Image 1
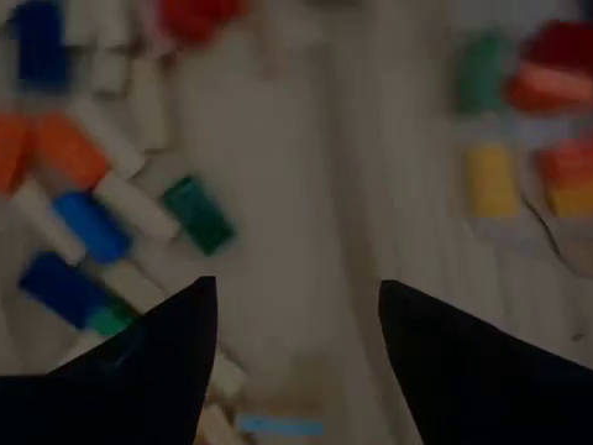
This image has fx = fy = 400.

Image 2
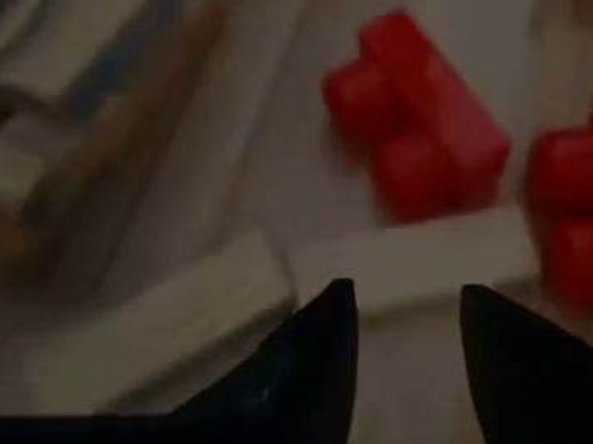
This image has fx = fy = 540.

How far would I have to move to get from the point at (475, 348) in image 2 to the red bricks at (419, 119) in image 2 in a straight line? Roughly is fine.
9 centimeters
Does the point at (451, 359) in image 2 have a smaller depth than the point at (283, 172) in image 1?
yes
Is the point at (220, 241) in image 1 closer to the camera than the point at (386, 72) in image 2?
no
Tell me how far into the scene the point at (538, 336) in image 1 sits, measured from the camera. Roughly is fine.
40 centimeters
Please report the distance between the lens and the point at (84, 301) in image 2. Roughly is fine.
19 centimeters
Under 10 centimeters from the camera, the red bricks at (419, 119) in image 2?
no
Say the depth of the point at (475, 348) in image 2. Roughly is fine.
9 centimeters
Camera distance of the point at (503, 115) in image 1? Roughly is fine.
38 centimeters
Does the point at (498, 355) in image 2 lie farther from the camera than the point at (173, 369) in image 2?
no
